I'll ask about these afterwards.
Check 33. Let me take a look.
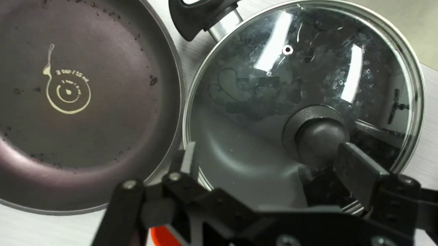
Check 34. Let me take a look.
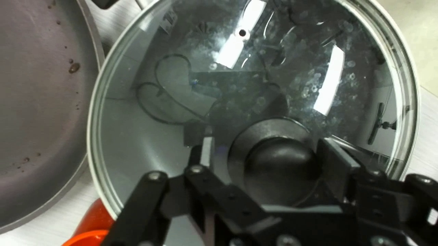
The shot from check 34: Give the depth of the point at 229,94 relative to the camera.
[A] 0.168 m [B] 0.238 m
[A] 0.168 m
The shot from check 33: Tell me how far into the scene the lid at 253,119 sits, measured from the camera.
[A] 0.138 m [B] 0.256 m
[B] 0.256 m
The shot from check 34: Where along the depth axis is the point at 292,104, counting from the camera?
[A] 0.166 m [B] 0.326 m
[A] 0.166 m
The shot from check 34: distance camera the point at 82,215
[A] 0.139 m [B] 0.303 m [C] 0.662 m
[B] 0.303 m
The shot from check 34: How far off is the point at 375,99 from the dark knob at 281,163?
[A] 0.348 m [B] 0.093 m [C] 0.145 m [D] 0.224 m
[B] 0.093 m
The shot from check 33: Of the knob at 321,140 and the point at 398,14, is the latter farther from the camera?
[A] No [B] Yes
[B] Yes
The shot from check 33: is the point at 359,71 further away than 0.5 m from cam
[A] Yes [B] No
[B] No
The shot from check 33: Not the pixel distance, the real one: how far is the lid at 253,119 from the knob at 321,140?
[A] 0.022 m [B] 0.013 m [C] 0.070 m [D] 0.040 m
[C] 0.070 m
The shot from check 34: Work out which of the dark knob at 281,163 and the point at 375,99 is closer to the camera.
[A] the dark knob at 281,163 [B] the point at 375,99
[A] the dark knob at 281,163
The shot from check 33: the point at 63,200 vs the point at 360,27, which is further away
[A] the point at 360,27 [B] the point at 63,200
[B] the point at 63,200
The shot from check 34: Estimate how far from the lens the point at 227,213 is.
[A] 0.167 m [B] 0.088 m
[B] 0.088 m
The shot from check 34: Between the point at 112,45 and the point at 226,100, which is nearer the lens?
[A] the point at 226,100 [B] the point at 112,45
[A] the point at 226,100
